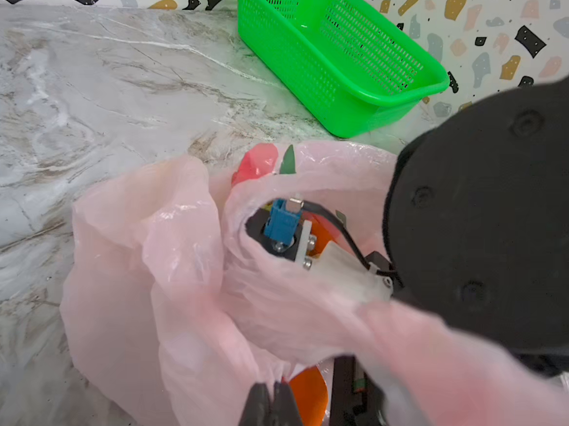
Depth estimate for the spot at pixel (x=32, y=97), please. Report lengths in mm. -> 359
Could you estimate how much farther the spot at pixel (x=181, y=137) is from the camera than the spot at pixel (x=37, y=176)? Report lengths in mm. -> 94
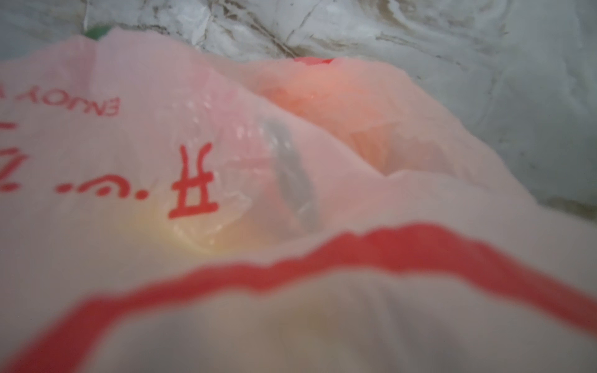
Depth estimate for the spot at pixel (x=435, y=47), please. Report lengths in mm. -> 130
